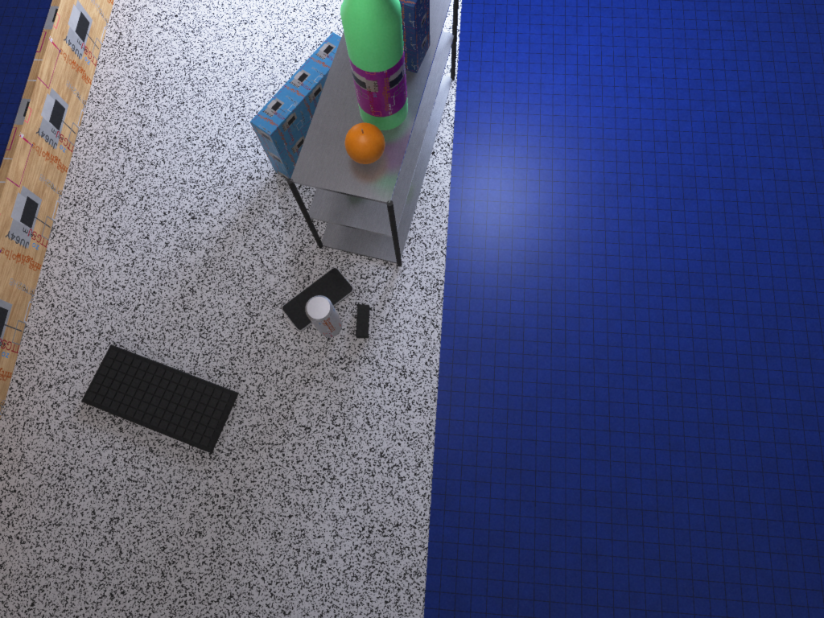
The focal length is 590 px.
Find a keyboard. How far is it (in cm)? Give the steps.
Location: (161, 398)
Opposite edges: (148, 427), (172, 366)
Size in the image = sqrt((172 - 148)^2 + (427 - 366)^2) = 66 px
Physical size ≈ 13.0 cm
Depth = focal length * physical size / size in the image = 590 * 13.0 / 66 = 116.2 cm
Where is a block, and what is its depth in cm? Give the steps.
Location: (362, 321)
Opposite edges: (361, 337), (363, 304)
Size in the image = sqrt((363 - 361)^2 + (337 - 304)^2) = 33 px
Physical size ≈ 7.1 cm
Depth = focal length * physical size / size in the image = 590 * 7.1 / 33 = 126.9 cm
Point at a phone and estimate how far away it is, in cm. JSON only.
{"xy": [322, 286], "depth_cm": 127.4}
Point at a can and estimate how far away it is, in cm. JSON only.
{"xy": [323, 315], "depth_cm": 112.3}
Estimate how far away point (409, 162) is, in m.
1.195
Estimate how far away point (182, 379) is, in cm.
121.7
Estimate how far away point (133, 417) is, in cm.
120.0
